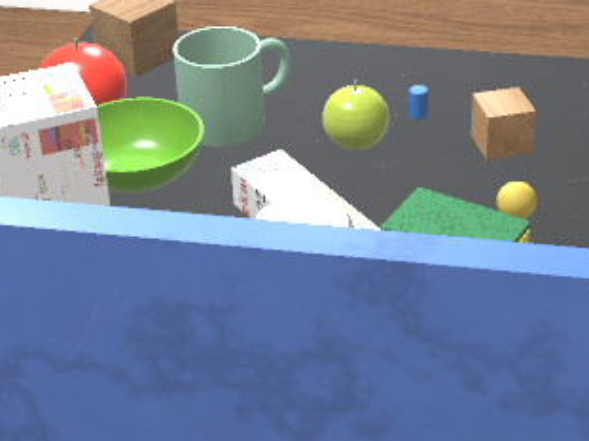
Where along the depth axis is the mug at (226, 86), counting from the camera?
[A] 25 cm
[B] 119 cm
[C] 259 cm
[D] 54 cm
Answer:
[B] 119 cm
Tell me the distance from the camera to pixel (135, 131).
[A] 38 cm
[B] 68 cm
[C] 122 cm
Answer:
[C] 122 cm
What's the camera's distance to the block at (135, 29)?
[A] 131 cm
[B] 232 cm
[C] 74 cm
Answer:
[A] 131 cm
Depth comparison between the ball at (517, 199) and pixel (317, 99): which is farther?
[A] the ball at (517, 199)
[B] pixel (317, 99)
Answer:
[B] pixel (317, 99)
From the mug at (226, 86), how far is the bowl at (146, 142)?
[A] 5 cm
[B] 9 cm
Answer:
[B] 9 cm
Where along the depth axis is the bowl at (146, 142), counting from the camera?
[A] 77 cm
[B] 121 cm
Answer:
[B] 121 cm
Please verify whether the lens is less than 80 cm from pixel (148, 61).
[A] No
[B] Yes
Answer:
[A] No
So how far is pixel (267, 176) from the block at (135, 29)?
[A] 14 cm
[B] 9 cm
[C] 20 cm
[D] 29 cm
Answer:
[D] 29 cm
